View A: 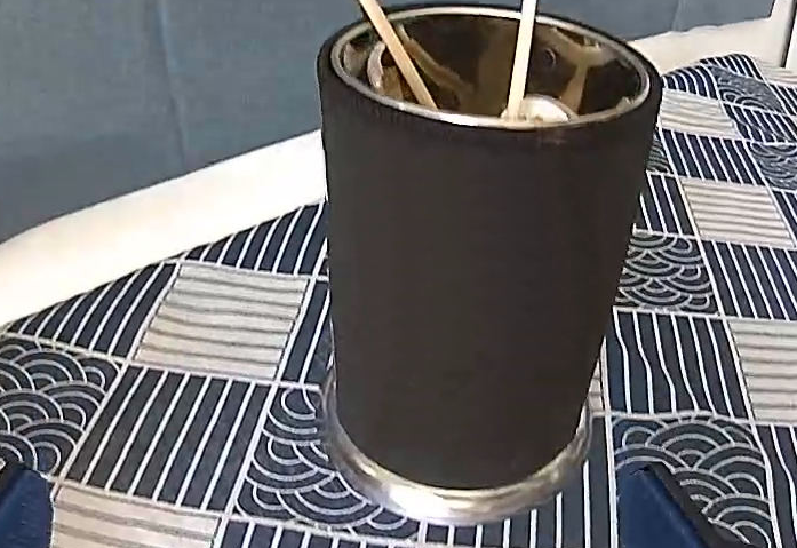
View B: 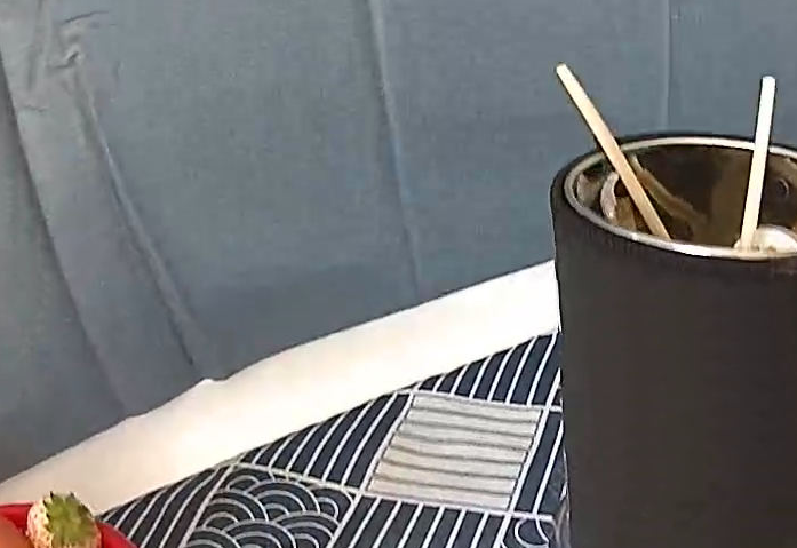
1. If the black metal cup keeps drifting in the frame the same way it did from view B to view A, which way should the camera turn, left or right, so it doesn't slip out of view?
left
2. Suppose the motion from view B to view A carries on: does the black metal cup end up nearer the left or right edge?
left
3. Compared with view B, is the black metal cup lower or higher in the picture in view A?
higher
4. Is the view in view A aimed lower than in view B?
yes
